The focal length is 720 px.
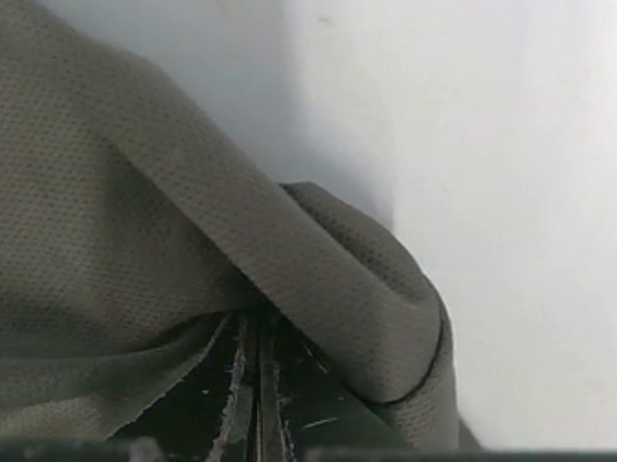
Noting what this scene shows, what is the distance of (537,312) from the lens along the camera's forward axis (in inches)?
6.33

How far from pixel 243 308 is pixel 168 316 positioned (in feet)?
0.049

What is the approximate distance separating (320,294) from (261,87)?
1.75 inches

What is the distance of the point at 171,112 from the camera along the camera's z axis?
4.88 inches

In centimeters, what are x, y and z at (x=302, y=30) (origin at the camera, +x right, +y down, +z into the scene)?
(-0.2, -4.0, 14.1)

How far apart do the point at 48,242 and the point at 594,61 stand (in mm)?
113

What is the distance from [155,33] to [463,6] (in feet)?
0.200

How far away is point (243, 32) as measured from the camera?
0.459ft

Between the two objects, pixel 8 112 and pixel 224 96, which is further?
pixel 224 96

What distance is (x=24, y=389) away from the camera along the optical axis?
0.137 m

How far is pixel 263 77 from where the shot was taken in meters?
0.143

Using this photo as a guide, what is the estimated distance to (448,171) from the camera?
15.0 centimetres

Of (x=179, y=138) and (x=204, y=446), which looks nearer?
(x=204, y=446)

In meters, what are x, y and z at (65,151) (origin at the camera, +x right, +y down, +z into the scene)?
(-0.044, -0.015, 0.126)

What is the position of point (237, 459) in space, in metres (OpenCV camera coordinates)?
(-0.008, 0.023, 0.073)

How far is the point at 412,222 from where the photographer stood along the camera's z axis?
152mm

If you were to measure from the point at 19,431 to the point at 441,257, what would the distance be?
95 millimetres

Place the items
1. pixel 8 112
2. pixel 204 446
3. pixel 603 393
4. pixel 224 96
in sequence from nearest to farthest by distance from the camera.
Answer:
pixel 204 446 → pixel 8 112 → pixel 224 96 → pixel 603 393

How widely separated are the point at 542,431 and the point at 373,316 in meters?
0.066

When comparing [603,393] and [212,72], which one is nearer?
[212,72]

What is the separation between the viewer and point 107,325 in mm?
138

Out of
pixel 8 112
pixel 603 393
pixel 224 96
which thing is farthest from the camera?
pixel 603 393

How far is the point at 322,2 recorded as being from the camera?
0.459ft
